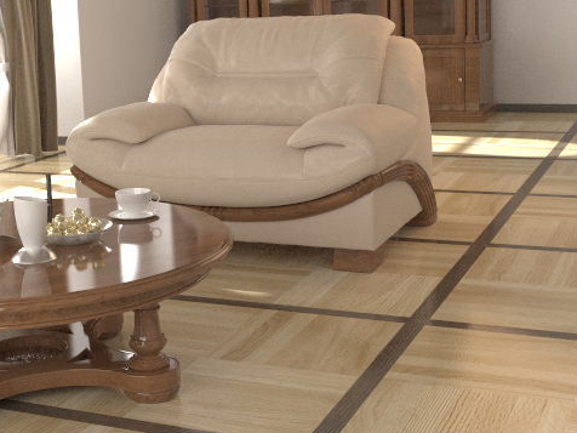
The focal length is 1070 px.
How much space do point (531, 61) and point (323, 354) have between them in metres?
5.40

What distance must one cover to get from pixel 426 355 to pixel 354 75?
1581 mm

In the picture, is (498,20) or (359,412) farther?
(498,20)

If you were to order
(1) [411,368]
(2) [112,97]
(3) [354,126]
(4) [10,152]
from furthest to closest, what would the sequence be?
(2) [112,97], (4) [10,152], (3) [354,126], (1) [411,368]

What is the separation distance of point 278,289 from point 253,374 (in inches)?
32.0

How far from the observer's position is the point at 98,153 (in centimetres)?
422

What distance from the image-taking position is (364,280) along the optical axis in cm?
386

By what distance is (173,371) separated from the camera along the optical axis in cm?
279

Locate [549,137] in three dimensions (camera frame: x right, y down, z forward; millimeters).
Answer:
(1612, -498, 6899)

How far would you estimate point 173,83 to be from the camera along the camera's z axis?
4660 millimetres

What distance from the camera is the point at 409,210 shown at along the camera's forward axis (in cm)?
437

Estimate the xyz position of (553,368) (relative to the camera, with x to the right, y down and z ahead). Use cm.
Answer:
(70, 40, 302)

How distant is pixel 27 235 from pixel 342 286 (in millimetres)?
1428

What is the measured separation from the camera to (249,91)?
4510mm

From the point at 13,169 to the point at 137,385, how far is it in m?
3.88

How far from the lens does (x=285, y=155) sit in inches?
157

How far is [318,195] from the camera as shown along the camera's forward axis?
3.94 metres

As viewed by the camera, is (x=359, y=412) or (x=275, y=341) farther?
(x=275, y=341)

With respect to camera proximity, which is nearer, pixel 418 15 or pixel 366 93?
pixel 366 93

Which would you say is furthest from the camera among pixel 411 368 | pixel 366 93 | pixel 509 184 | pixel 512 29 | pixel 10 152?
pixel 512 29

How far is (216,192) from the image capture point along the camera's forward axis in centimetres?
406

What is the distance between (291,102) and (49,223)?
1.78m

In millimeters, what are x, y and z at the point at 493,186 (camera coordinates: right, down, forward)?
(1003, -155, 5449)
